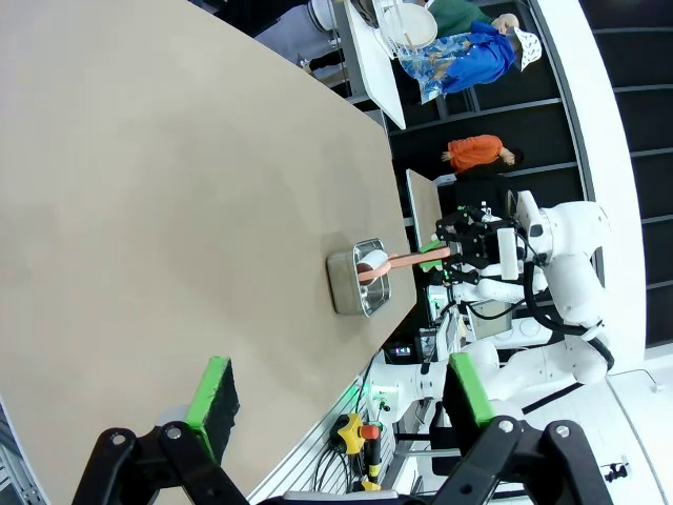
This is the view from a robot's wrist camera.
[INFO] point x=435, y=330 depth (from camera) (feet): 6.9
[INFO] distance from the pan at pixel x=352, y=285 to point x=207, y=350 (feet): 1.0
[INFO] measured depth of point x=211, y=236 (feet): 1.3
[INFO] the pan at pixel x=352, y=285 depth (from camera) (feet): 2.0
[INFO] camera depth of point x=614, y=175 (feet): 9.2
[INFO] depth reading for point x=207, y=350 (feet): 1.2
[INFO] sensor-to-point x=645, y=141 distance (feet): 8.7
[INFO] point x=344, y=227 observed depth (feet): 2.4
